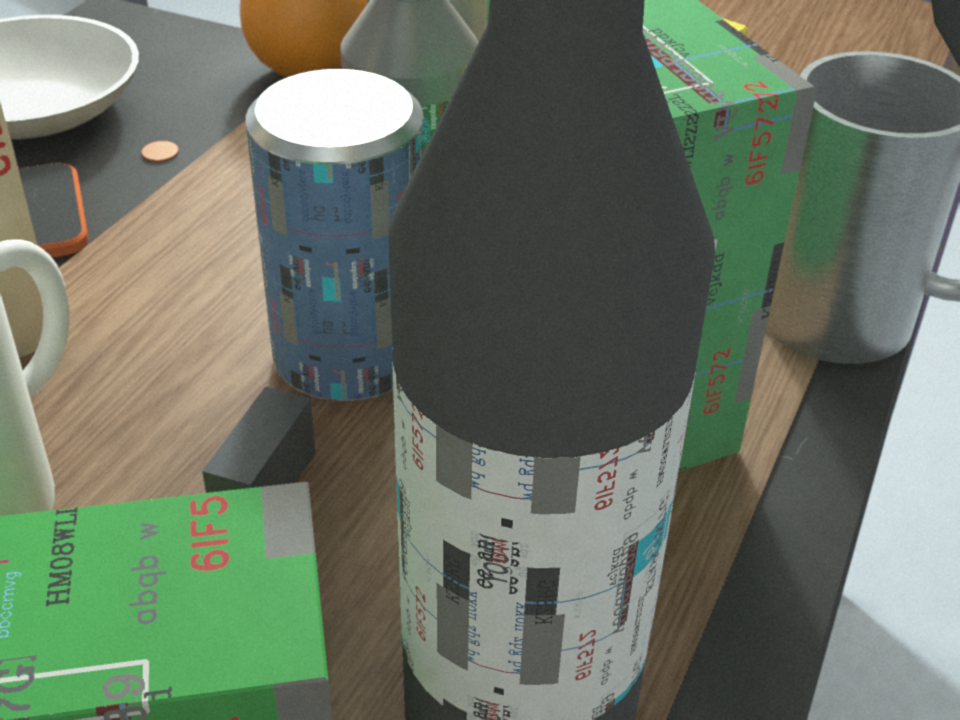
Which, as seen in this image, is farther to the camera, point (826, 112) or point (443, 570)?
point (826, 112)

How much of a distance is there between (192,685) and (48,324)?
0.671 feet

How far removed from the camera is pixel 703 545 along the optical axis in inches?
18.33

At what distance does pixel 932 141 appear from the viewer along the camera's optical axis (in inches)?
18.80

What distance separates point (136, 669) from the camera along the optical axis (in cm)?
34.0

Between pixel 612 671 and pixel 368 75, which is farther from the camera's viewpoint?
pixel 368 75

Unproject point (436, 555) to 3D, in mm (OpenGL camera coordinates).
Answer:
(-11, -51, -324)

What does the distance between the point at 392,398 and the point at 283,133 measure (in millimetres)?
127

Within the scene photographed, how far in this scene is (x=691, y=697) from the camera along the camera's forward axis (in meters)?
0.417

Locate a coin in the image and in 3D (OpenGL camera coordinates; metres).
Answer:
(160,151), at (-0.171, 0.112, -0.672)

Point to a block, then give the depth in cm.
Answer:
(265, 445), 45.9 cm

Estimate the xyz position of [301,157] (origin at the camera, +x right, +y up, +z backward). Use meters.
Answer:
(-0.063, 0.072, -0.444)

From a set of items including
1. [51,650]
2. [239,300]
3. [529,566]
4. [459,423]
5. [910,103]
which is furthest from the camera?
[239,300]

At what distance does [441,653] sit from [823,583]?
0.172 metres

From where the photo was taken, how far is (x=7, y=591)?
36.0 cm

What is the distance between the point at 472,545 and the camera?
31.2cm

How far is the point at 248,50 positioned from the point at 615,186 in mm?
561

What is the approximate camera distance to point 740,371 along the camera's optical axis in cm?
47.1

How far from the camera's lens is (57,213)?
2.013 ft
